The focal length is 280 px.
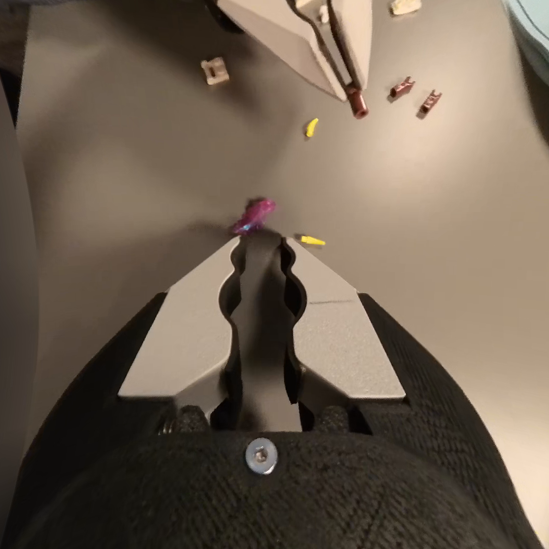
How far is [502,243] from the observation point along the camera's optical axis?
0.149 metres

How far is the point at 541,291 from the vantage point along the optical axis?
5.65 inches

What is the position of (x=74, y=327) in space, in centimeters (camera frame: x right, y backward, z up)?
(-11.4, -15.4, -3.0)

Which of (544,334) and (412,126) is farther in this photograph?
(412,126)

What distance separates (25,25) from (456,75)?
31.7cm

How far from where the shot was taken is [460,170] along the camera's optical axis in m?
0.157

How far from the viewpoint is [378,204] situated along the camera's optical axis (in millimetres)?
157

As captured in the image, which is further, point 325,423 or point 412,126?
point 412,126

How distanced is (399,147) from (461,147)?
0.034 metres

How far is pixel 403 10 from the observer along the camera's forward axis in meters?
0.176

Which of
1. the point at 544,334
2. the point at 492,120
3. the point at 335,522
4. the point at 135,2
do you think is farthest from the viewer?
the point at 135,2

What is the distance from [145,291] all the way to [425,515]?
5.89 inches

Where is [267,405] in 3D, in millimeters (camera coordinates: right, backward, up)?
(-4, -141, -66)

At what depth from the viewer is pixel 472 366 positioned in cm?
13.9

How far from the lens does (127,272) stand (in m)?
0.158

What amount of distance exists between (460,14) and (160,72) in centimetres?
19.9

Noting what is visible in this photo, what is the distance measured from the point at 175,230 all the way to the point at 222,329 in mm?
100

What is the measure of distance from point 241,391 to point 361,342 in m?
0.086

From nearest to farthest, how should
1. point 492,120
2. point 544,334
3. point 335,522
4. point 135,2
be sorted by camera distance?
point 335,522, point 544,334, point 492,120, point 135,2

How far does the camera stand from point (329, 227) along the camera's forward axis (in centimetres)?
15.6

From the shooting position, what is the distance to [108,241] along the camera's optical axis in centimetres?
16.2

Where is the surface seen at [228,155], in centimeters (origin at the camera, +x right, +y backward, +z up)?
(-3.0, -16.8, 7.4)
